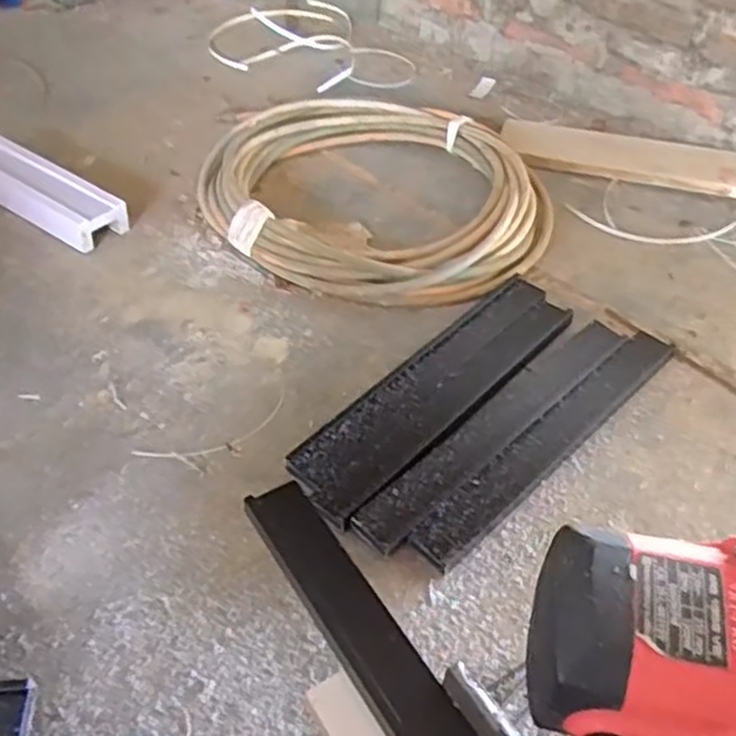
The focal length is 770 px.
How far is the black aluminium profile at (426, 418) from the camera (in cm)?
81.9
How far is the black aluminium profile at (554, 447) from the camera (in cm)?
77.7
